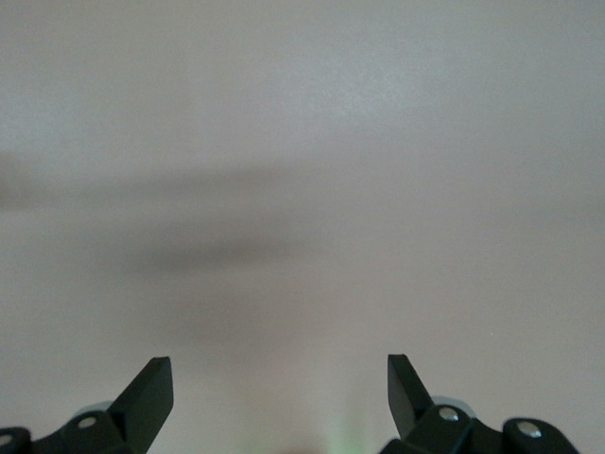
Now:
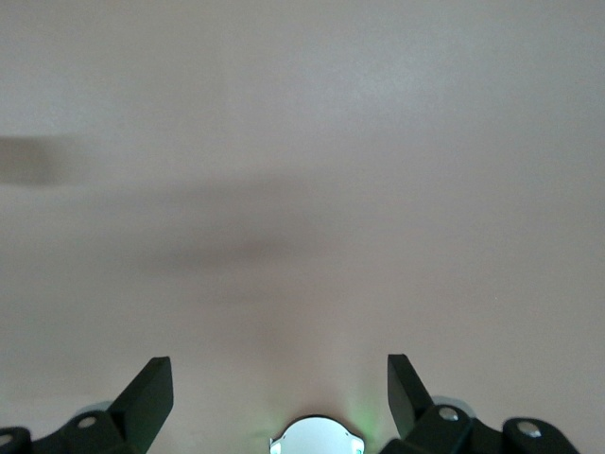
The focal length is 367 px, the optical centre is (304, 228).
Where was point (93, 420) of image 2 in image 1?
on the gripper
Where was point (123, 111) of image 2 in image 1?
[66, 125]
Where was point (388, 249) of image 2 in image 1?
[374, 283]
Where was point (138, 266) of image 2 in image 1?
[88, 303]
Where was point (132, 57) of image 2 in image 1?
[75, 62]
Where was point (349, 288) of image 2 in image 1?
[331, 326]
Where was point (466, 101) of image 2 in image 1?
[462, 121]
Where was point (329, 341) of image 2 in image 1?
[309, 384]
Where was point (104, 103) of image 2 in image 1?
[42, 116]
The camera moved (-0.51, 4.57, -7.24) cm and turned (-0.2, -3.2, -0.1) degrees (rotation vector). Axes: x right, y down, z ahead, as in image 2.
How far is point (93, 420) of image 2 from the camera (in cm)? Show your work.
Same point in image 1: it moves with the camera, so can't triangulate
Depth ~ 10.4 cm
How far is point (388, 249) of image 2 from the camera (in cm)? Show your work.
Same point in image 1: (374, 283)
Lens distortion: small
Without the rotation = (374, 283) rotated by (0.2, 3.2, 0.1) degrees = (395, 283)
Shift in y = 283 - 249 = 34 px
Pixels from centre = 283 - 228 = 55 px
Depth = (focal length * move down - pixels from centre * move ahead) / shift = (367 * 4.57 - 55 * (-7.24)) / 34 = (1677.19 - (-398.2)) / 34 = 2075.39 / 34 = 61.0 cm
